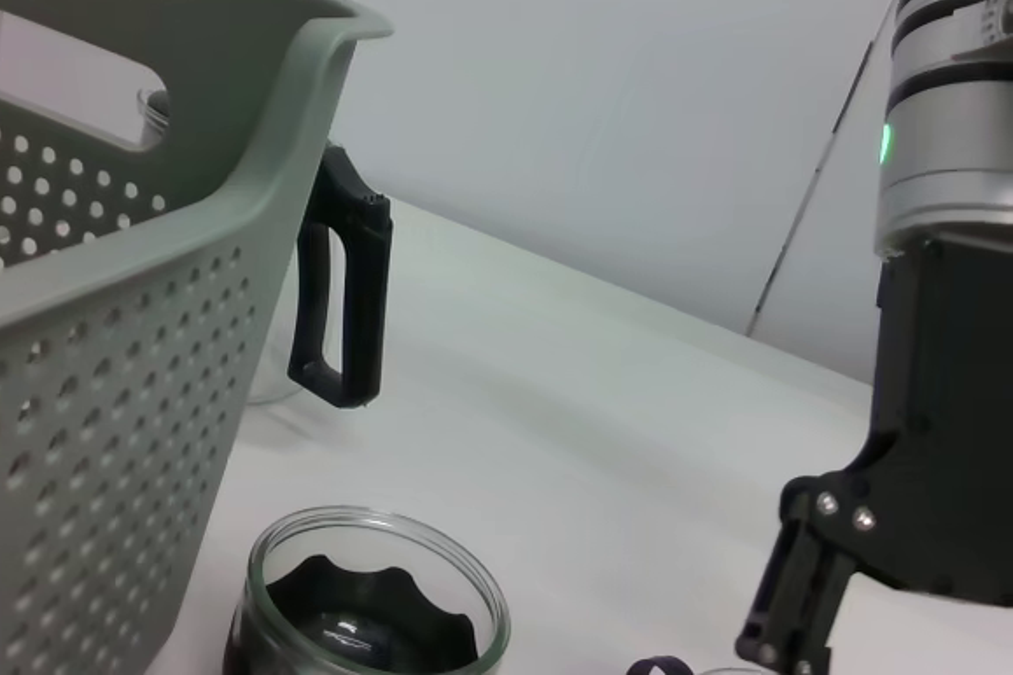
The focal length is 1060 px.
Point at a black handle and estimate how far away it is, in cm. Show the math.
Pixel: (345, 207)
Edge pixels: (332, 402), (351, 162)
Span in the image = √((351 - 332)² + (402 - 162)²) = 241 px
Actual span ≈ 10.4 cm
Distance from the camera = focal length × actual span / span in the image = 1060 × 10.4 / 241 = 45.7 cm
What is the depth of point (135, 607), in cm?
25.6
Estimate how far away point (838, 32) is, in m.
0.771
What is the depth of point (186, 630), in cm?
32.8
